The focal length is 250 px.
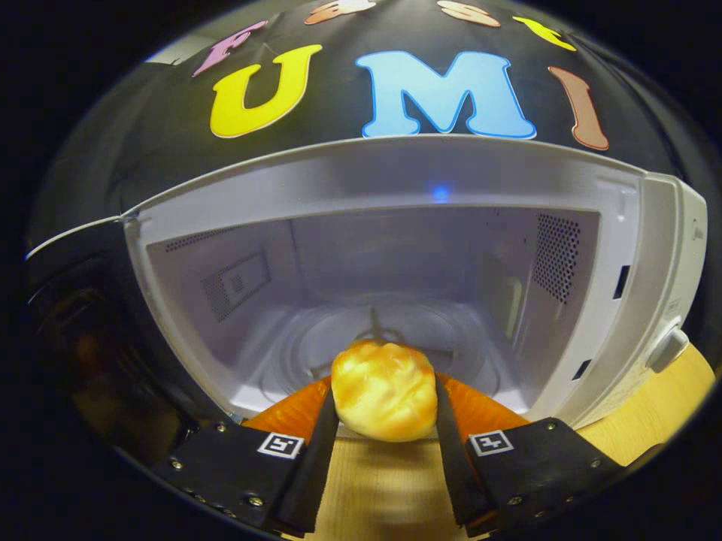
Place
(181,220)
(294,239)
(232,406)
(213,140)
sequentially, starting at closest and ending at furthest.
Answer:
(181,220) < (232,406) < (294,239) < (213,140)

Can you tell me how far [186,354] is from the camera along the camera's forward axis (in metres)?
0.154

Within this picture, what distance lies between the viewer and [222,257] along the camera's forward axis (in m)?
0.222

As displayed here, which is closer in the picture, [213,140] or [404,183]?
[404,183]

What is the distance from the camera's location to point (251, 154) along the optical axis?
43.8cm

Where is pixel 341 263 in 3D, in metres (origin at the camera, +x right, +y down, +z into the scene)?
(-0.030, -0.013, 0.380)

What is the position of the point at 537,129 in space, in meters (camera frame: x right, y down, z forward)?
(0.335, -0.333, 0.313)

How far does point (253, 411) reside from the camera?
6.97 inches

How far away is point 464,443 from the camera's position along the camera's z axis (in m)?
0.062

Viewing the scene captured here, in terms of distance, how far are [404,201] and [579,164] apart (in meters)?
0.083

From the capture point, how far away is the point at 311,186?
0.301 feet

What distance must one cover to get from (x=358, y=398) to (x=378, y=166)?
0.388 ft

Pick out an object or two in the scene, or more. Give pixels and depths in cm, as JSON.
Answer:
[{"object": "bun", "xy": [384, 391], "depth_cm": 10.5}, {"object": "open microwave", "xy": [380, 188], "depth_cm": 8.8}]

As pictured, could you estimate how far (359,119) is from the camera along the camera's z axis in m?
0.385

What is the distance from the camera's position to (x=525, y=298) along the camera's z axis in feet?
0.554

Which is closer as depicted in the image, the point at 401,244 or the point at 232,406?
the point at 232,406

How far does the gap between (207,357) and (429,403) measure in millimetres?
187
